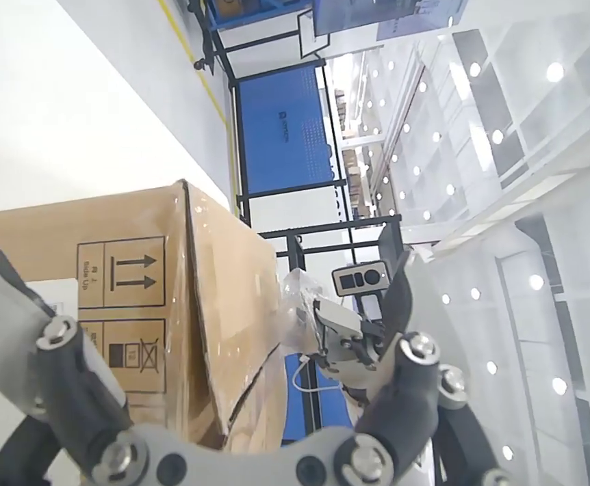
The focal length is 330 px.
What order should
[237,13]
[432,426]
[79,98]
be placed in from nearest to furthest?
[432,426] < [79,98] < [237,13]

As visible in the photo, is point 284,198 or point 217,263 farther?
point 284,198

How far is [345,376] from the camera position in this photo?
34.1cm

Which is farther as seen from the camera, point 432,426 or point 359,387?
point 359,387

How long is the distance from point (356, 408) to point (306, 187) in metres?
3.117

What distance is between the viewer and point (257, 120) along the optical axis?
357.8cm

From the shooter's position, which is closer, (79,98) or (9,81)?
(9,81)

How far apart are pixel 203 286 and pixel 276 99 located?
12.474ft

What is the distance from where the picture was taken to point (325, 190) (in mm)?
3399

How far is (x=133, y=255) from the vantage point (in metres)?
0.135

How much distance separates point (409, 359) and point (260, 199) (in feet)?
11.280

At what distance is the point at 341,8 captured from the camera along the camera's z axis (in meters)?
2.581

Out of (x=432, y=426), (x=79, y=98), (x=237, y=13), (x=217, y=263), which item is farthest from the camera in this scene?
(x=237, y=13)

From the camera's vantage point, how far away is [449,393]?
3.31 inches

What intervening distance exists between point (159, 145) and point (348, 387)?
0.400m

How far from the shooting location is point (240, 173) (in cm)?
353.0

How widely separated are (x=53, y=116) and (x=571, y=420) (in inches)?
221.59

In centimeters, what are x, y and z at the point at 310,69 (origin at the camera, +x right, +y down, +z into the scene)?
(17.3, -190.6, 361.1)

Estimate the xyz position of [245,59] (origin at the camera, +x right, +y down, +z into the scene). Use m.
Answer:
(-0.518, -1.956, 3.404)

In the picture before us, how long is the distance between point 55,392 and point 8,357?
0.020 m

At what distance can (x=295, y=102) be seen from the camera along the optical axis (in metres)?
3.559

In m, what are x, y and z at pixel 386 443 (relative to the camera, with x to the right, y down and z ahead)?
(0.018, 0.039, 0.066)

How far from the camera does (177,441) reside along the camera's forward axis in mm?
59
